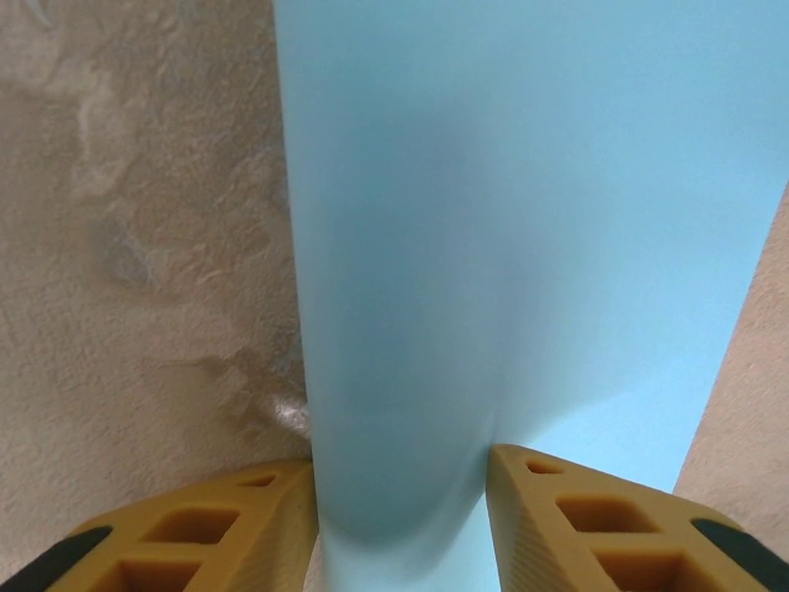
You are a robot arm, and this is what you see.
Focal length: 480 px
The blue paper located at x=538, y=185 sideways from the fingers: how far, in m? Round it. Just the number. Count left as positive.
-0.02
